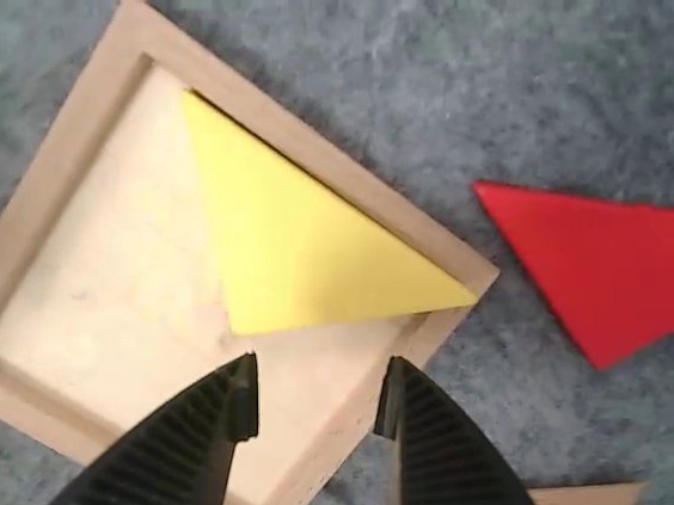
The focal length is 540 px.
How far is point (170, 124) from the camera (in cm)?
15.1
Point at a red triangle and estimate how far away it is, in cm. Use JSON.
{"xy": [590, 269], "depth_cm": 15.7}
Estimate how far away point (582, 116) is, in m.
0.15
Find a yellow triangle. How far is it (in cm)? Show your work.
Position in the image: (293, 250)
Edge pixels: (233, 331), (332, 193)
Apparent size = √((332 - 233)² + (331 - 193)²) = 170 px
Real size ≈ 5.0 cm
Distance from the camera = focal length × real size / apparent size = 540 × 5.0 / 170 = 15.9 cm
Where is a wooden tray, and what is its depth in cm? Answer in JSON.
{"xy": [53, 179], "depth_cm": 15.4}
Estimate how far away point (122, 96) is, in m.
0.15
